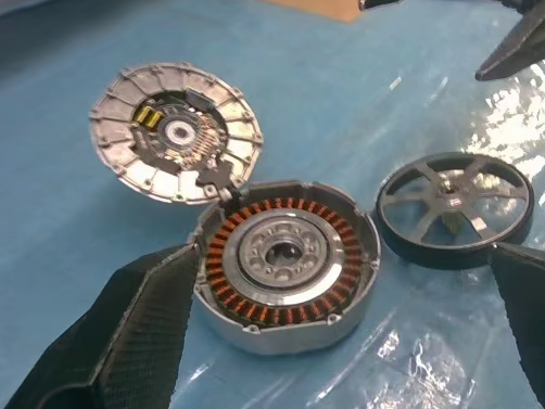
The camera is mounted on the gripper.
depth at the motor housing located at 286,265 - 207 mm.
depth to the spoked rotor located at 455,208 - 219 mm.
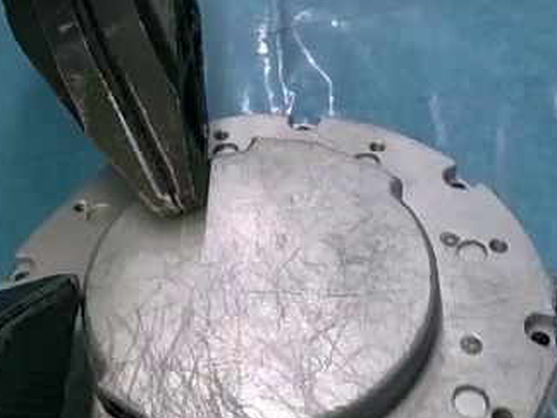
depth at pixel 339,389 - 89 mm.
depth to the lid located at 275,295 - 101 mm.
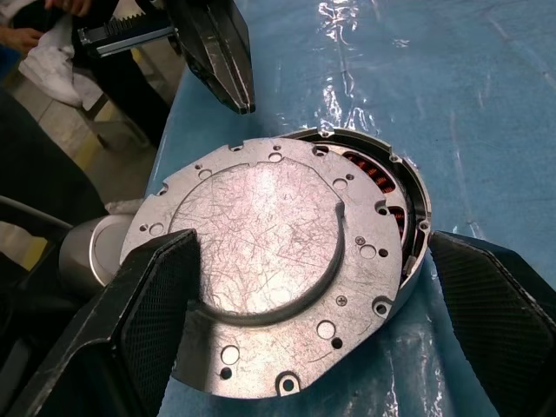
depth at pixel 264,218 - 106 mm.
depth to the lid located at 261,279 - 94 mm.
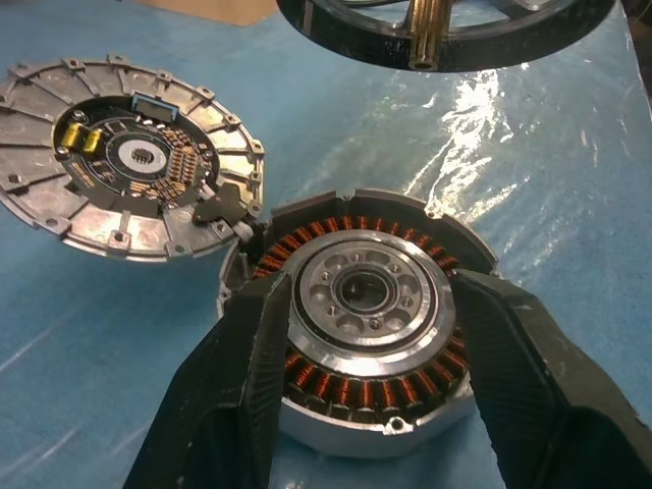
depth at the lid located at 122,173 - 136 mm.
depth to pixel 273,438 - 84 mm.
